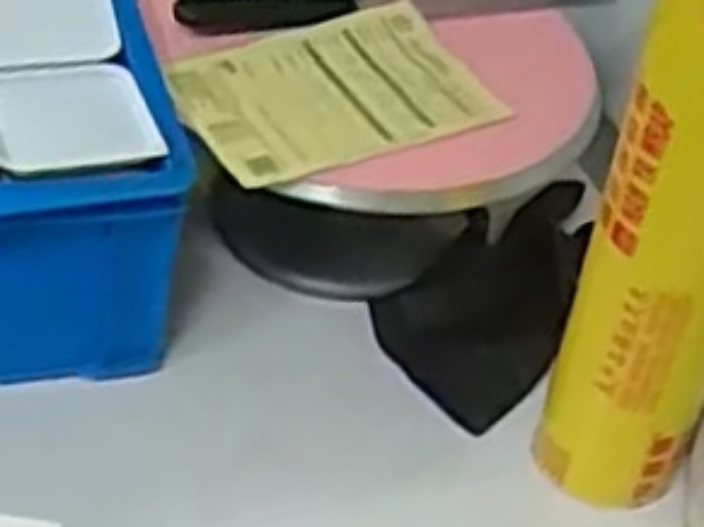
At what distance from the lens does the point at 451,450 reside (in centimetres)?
86.6

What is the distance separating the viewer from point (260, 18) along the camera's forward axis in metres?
0.91

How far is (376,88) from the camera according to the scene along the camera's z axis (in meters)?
0.90

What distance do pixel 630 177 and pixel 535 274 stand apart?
260mm

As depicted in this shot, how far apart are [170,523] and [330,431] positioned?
11.9 centimetres

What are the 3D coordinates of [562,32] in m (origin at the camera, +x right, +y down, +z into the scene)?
(0.137, -0.150, 0.964)

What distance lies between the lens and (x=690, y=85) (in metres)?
0.68

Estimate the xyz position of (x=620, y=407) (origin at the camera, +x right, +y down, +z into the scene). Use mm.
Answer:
(145, 78, 800)

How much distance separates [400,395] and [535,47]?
0.25m

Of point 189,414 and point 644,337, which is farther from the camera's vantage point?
point 189,414

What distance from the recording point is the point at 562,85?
0.95 metres

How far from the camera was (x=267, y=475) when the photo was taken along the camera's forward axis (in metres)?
0.82

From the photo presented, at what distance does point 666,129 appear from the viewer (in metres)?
0.70

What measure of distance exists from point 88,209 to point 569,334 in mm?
265

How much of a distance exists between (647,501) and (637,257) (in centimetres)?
18.3

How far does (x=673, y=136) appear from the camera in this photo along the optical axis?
69.0cm

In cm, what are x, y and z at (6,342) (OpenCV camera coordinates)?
(-19.8, 4.5, 83.5)

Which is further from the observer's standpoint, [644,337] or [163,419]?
[163,419]

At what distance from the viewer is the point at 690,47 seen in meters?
0.67

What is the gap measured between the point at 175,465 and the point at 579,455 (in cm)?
22.7

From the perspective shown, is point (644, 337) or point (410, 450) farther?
point (410, 450)
